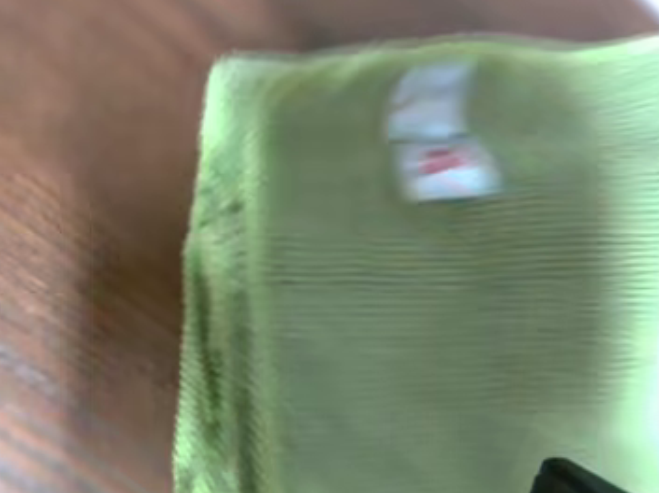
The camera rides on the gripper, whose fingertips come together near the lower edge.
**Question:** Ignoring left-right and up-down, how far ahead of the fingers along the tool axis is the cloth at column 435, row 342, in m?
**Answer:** ~0.076 metres

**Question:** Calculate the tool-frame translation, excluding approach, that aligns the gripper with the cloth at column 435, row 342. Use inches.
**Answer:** right 2.2 inches, then down 0.9 inches

